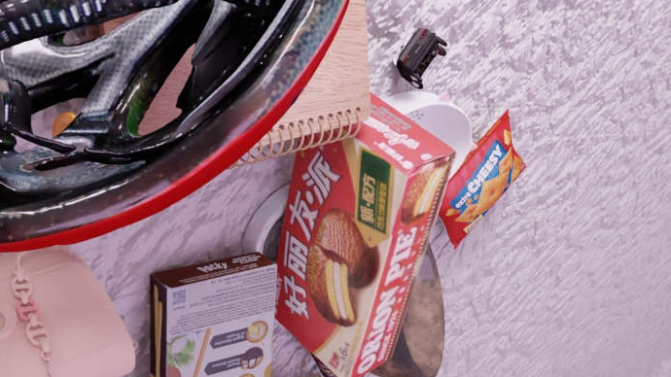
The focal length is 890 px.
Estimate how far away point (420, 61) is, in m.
0.726
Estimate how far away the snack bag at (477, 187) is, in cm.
98.2
